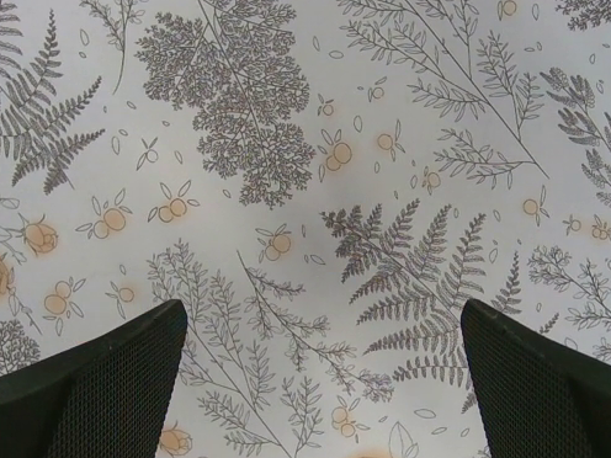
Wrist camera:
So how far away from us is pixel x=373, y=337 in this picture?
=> Its depth is about 0.271 metres.
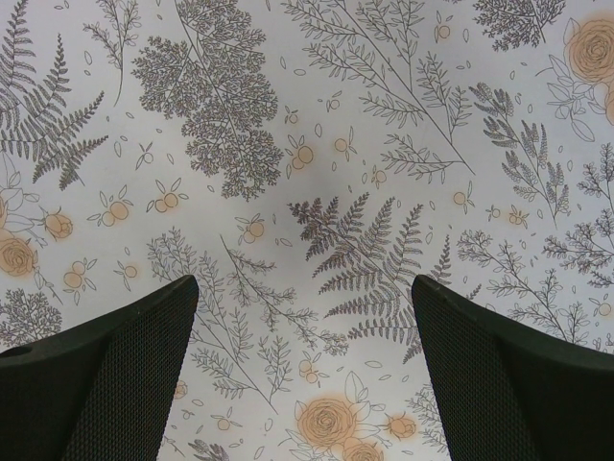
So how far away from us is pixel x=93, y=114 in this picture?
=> Its depth is about 0.246 metres.
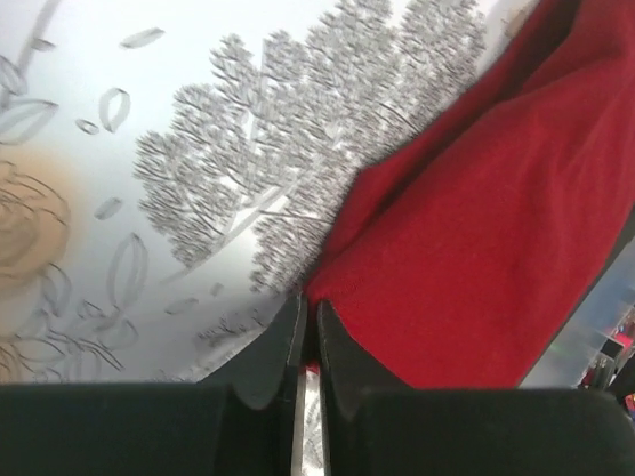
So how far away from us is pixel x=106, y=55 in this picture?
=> Its depth is about 0.087 metres.
